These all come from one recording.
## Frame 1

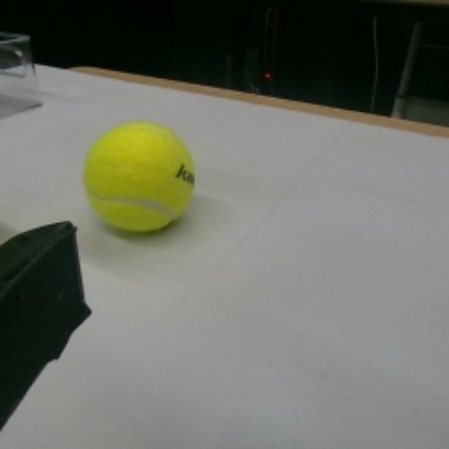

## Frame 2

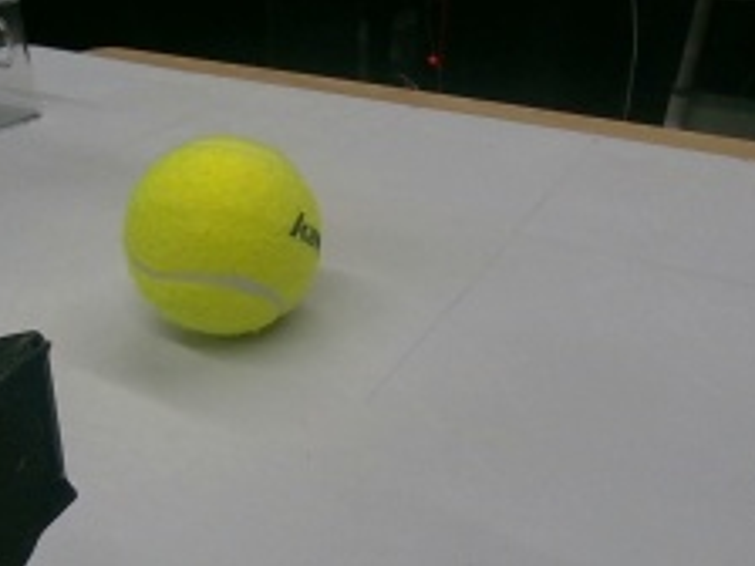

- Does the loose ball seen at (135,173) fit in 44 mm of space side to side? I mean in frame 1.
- no
